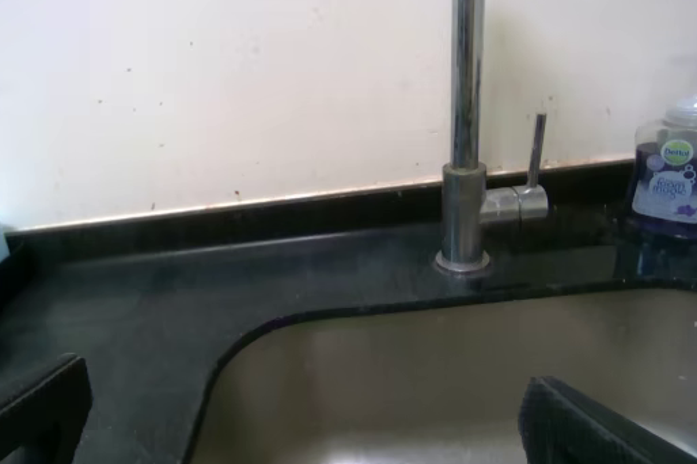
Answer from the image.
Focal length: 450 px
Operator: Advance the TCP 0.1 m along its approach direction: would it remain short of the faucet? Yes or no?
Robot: yes
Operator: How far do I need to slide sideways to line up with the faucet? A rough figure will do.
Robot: 0.15 m right to line up with the faucet.
